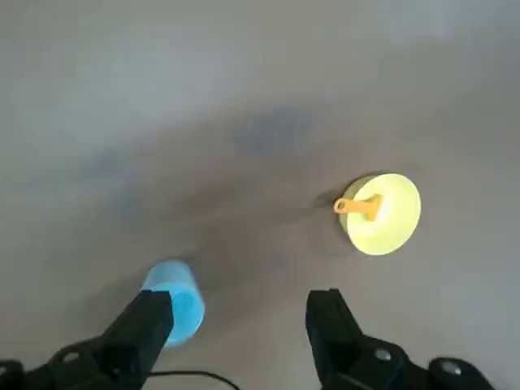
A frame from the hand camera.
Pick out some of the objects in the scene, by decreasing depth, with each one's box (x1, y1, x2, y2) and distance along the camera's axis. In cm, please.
- yellow bowl: [340, 174, 421, 255], 46.9 cm
- orange plastic utensil: [333, 194, 383, 222], 45.1 cm
- blue plastic cup: [141, 259, 205, 348], 36.3 cm

